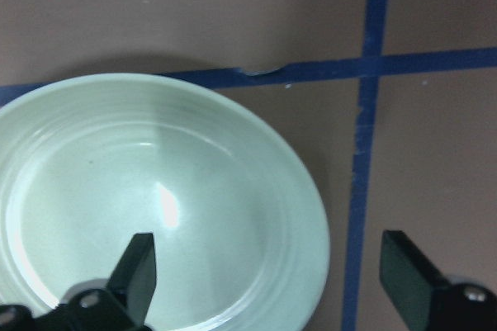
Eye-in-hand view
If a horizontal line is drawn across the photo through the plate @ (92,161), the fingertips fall below it.
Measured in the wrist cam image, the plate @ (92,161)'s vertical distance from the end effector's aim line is 23 mm up.
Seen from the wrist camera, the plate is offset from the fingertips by 88 mm left.
